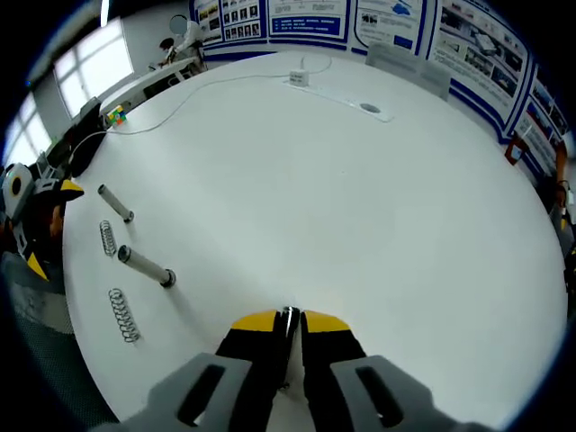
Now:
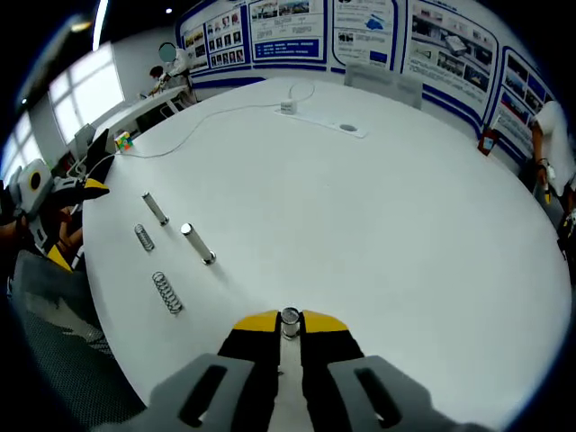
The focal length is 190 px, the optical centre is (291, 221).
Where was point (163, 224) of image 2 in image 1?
[127, 221]
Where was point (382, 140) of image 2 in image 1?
[410, 129]
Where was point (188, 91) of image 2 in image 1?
[199, 63]
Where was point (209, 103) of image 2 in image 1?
[212, 73]
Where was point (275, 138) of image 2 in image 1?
[278, 112]
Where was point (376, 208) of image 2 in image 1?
[402, 224]
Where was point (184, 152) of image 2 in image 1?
[168, 127]
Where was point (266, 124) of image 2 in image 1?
[270, 96]
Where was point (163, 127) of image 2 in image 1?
[160, 98]
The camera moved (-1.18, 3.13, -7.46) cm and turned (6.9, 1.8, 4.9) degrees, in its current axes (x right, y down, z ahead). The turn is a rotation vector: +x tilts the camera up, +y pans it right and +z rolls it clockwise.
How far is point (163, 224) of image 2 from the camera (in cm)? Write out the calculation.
Same point in image 1: (127, 221)
Lens distortion: too large to triangulate
Depth by eye ≈ 22.8 cm
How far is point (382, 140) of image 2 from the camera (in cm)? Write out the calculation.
Same point in image 1: (410, 129)
Lens distortion: too large to triangulate
Depth by eye ≈ 36.3 cm
